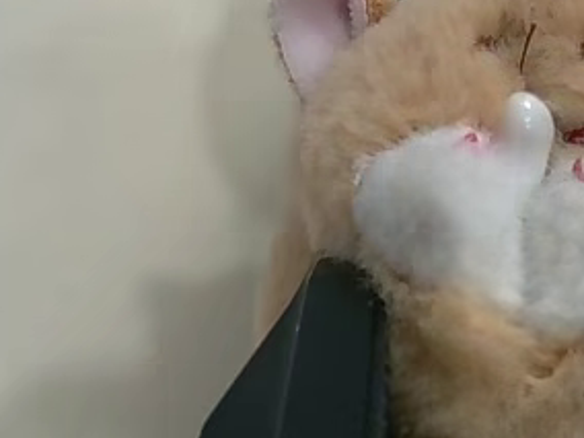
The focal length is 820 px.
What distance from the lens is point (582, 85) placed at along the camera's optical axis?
82mm

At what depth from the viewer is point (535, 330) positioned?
72 millimetres

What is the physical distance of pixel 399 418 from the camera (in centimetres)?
7.2

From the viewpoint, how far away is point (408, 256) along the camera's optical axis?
75 millimetres

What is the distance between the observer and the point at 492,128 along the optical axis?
79 mm

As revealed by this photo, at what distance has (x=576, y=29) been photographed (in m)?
0.09

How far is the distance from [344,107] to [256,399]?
3.3 centimetres

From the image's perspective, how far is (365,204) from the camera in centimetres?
7.8

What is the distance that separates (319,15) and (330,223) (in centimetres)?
2.8

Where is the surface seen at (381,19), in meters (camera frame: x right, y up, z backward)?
(0.010, 0.023, -0.094)

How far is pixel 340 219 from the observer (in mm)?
81

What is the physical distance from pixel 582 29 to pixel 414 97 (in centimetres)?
2.2

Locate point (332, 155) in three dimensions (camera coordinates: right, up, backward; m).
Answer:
(0.004, 0.007, -0.084)

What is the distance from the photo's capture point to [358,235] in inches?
3.12

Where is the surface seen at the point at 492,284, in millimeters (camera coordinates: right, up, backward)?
(18, -6, -73)
